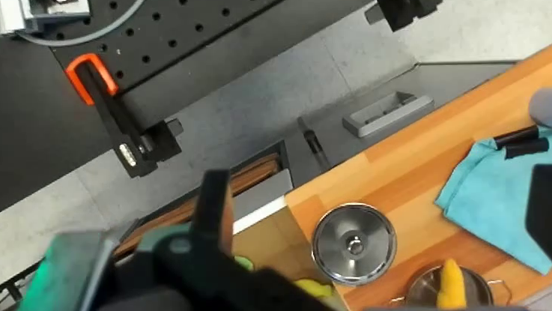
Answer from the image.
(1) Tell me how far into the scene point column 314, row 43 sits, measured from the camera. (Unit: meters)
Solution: Roughly 1.198 meters from the viewpoint.
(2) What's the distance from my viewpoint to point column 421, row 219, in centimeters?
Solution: It's roughly 65.1 centimeters from the lens.
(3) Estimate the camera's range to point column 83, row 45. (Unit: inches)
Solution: Depth: 18.2 inches.
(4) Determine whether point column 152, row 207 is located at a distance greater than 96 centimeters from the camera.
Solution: yes
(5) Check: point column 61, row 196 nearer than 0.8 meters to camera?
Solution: no
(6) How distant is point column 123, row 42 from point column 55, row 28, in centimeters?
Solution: 5.8 centimeters
